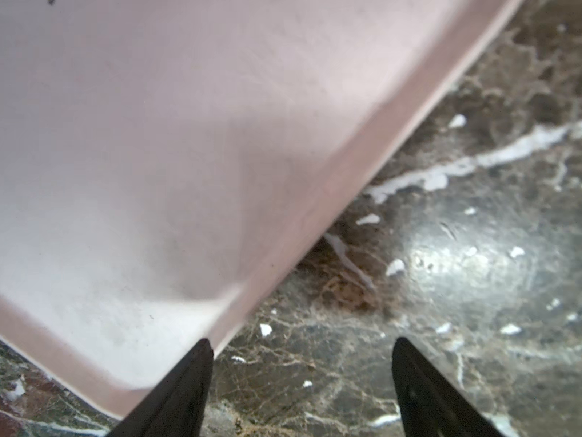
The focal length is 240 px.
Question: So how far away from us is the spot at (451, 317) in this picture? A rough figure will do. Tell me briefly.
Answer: Approximately 103 millimetres.

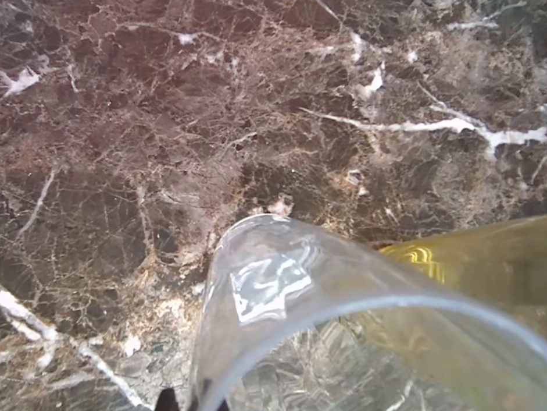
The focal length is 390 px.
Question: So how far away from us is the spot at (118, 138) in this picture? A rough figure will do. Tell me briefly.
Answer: Approximately 203 millimetres.

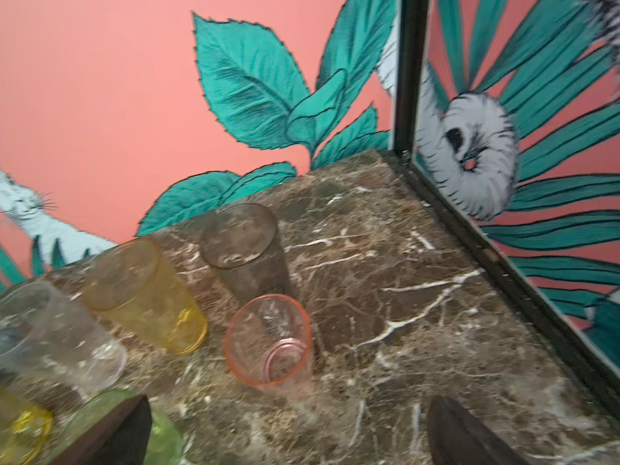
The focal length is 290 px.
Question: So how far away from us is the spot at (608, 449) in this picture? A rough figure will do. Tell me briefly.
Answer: Approximately 251 millimetres.

